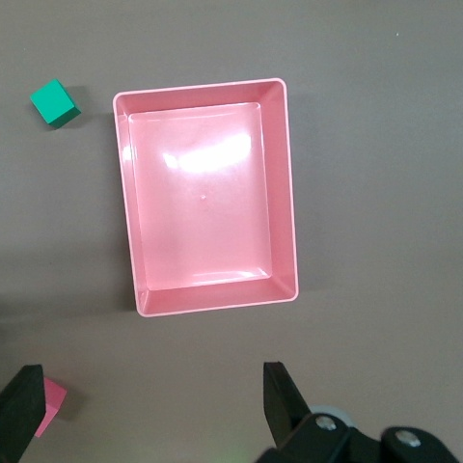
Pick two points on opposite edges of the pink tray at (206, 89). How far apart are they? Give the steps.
Physical size ≈ 32.8 cm
Edge pixels: (198, 86), (219, 309)
Size in pixels = sqrt((219 - 198)^2 + (309 - 86)^2) = 224 px
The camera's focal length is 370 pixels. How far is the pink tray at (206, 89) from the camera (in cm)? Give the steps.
Distance from the camera = focal length * physical size / size in pixels = 370 * 32.8 / 224 = 54.2 cm
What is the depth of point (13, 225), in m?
0.622
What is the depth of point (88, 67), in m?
0.591
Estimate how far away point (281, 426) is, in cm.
12.2
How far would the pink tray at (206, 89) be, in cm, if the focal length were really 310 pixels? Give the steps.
Distance from the camera = focal length * physical size / size in pixels = 310 * 32.8 / 224 = 45.4 cm
